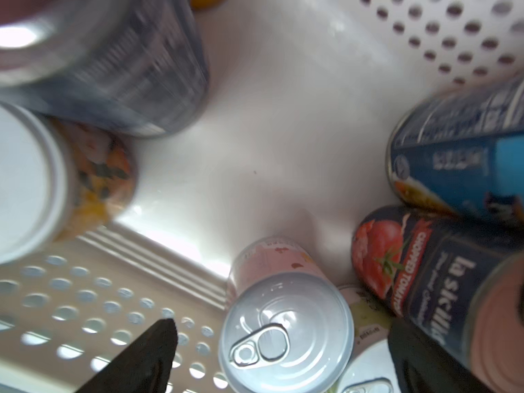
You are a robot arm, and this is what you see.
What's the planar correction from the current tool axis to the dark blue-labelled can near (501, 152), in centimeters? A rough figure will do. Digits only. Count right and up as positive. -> (10, 6)
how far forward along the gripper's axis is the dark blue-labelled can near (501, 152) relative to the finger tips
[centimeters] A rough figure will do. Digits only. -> 4
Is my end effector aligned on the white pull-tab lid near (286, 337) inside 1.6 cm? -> No.
